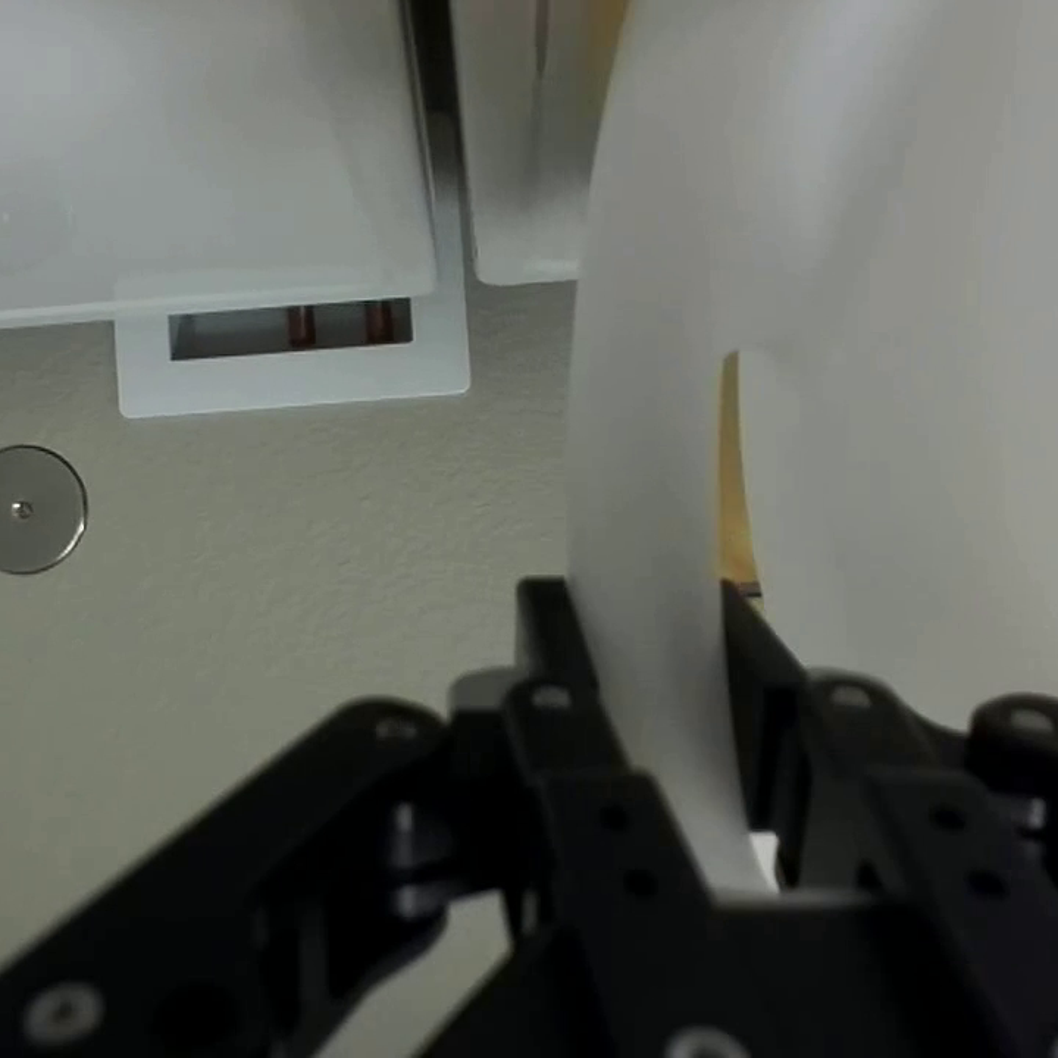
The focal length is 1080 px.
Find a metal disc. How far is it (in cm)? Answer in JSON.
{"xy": [21, 504], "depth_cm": 81.7}
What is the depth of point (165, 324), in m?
0.81
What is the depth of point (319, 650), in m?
0.81
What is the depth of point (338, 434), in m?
0.81
